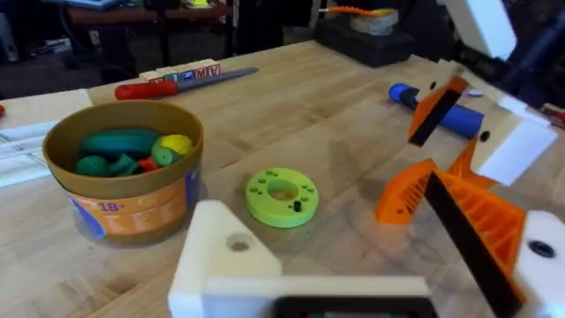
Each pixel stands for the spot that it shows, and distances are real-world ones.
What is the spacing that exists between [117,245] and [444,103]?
377 mm

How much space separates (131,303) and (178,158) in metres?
0.132

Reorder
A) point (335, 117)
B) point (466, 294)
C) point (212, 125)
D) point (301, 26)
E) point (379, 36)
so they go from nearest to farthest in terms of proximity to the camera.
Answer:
1. point (466, 294)
2. point (212, 125)
3. point (335, 117)
4. point (379, 36)
5. point (301, 26)

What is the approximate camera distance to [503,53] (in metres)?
0.267

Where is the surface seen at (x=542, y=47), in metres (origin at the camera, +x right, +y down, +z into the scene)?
(0.208, -0.091, 0.255)

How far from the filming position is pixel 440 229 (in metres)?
0.392

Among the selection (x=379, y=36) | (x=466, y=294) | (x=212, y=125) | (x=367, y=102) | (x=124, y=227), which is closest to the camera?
(x=124, y=227)

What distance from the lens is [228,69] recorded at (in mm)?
697

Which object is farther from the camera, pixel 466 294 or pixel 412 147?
pixel 412 147

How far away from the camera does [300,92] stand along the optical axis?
25.54 inches

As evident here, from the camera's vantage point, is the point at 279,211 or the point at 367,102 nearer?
the point at 279,211

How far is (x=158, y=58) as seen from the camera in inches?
112.99

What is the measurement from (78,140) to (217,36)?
3485 millimetres

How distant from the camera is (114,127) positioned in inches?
14.11

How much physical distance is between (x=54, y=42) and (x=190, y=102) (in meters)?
2.910

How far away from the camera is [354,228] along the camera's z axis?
377mm

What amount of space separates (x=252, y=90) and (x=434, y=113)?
14.28 inches

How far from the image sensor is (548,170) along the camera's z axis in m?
0.523

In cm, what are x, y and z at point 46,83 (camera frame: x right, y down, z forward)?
(-171.5, -57.8, 235.7)

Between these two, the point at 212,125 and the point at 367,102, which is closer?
the point at 212,125

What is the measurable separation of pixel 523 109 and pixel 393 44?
0.598m

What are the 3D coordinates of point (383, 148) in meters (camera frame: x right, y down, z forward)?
(0.167, -0.022, 0.519)

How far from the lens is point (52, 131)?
297 mm
